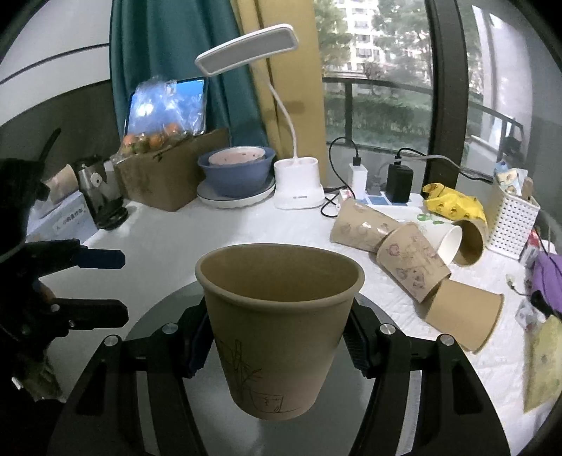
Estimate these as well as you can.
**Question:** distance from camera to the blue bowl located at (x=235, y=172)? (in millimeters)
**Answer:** 381 millimeters

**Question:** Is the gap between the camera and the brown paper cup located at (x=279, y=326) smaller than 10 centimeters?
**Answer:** yes

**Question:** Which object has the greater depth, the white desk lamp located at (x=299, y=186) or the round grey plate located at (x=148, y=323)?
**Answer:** the white desk lamp

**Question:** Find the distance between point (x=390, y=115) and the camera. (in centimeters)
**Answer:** 41.2 centimeters

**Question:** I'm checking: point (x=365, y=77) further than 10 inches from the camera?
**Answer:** yes

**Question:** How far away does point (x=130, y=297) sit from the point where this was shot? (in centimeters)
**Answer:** 23.6 centimeters

